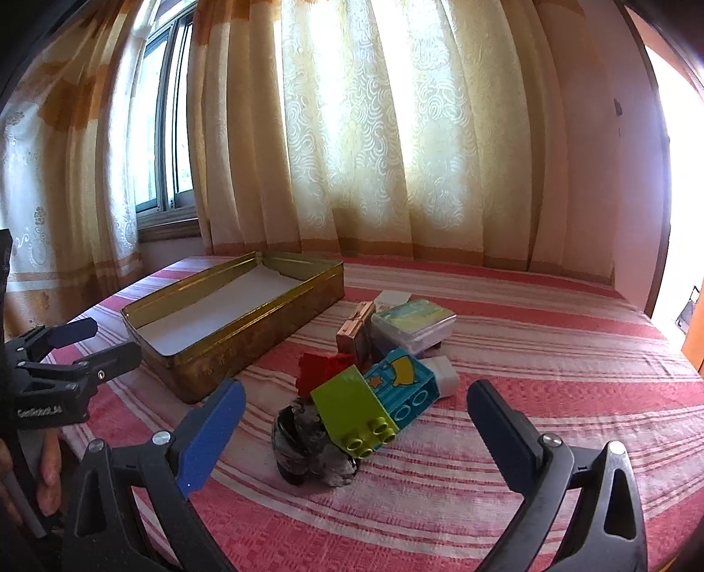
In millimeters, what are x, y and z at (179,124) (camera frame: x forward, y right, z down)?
(716, -692, -705)

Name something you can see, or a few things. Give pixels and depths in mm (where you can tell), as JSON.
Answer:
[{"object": "clear plastic box", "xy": [414, 326]}, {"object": "blue patterned brick", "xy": [407, 385], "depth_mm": 162}, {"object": "wooden block", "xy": [354, 337], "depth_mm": 232}, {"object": "red brick", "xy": [324, 368], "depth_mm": 180}, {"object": "grey stone", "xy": [308, 449], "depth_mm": 140}, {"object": "lime green brick", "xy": [352, 407], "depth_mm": 132}]

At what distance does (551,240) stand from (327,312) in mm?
478

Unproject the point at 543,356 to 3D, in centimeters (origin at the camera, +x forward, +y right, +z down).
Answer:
(24.8, 21.2, 6.0)

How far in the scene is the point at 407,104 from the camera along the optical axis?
42.6cm

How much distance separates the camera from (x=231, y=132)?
19.68 inches

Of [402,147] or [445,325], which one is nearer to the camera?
[445,325]

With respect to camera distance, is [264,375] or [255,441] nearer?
[255,441]

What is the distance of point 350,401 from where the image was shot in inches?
5.35

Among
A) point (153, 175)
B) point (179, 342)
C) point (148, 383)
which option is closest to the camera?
point (148, 383)

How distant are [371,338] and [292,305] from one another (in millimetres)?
101

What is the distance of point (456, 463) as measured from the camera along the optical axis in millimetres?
151

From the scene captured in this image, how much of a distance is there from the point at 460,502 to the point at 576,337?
0.945 ft

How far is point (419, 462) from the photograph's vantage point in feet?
0.511

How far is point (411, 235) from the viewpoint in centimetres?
54.5

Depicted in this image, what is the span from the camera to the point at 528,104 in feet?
1.087

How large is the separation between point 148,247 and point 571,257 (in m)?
1.350

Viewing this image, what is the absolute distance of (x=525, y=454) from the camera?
5.9cm
